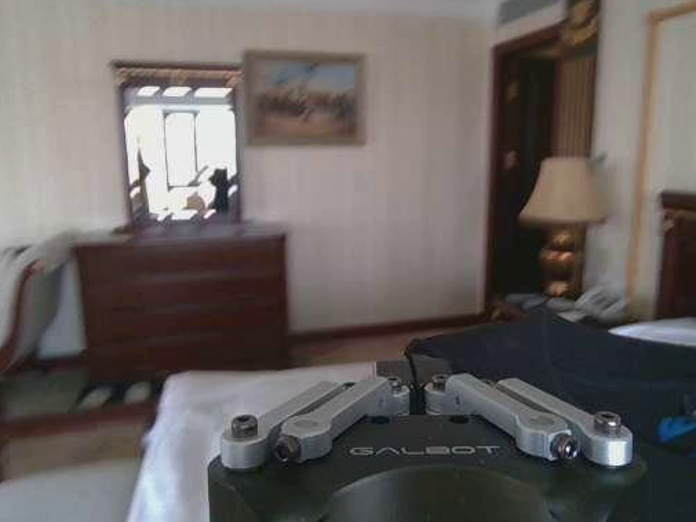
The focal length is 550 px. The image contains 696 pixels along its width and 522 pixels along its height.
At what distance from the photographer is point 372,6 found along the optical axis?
3544 mm

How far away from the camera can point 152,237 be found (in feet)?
10.322

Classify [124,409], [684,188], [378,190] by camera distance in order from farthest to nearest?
[378,190] → [684,188] → [124,409]

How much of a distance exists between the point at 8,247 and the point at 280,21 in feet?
7.038

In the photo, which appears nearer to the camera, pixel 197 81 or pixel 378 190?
pixel 197 81

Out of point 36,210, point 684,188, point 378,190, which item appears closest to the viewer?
point 684,188

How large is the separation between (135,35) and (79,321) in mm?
1761

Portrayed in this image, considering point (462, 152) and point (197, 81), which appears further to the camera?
point (462, 152)

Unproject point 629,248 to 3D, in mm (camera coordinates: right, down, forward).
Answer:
(1390, -61, 2609)

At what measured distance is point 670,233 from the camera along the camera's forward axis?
2.278 m

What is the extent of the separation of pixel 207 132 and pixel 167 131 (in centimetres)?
23.5

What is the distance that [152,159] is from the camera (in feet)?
11.105

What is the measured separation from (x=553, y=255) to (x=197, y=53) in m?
2.427

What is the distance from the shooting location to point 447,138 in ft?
12.654

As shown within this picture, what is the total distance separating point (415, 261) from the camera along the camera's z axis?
3.986 meters

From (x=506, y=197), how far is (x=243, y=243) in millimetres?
1898

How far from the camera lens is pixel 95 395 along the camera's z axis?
3053mm

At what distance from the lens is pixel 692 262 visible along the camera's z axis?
2.210 m

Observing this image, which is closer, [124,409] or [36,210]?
[124,409]

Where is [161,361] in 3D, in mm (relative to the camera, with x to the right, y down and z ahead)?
(-1071, 579, 3216)

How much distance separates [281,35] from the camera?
3454mm

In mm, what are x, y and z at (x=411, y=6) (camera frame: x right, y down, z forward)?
(429, -1728, 3604)

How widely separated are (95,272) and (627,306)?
9.132 ft
